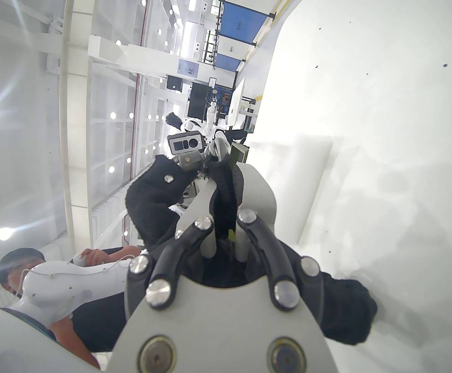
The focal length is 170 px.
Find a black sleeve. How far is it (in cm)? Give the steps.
Position in the image: (149, 197)
Endpoints: (141, 236), (171, 159)
Span in the image = sqrt((171 - 141)**2 + (236 - 159)**2) = 83 px
Actual span ~ 5.4 cm
Depth = focal length * actual span / span in the image = 170 * 5.4 / 83 = 11.1 cm
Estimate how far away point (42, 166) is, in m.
3.574
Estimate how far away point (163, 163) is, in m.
0.116
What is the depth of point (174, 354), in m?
0.045
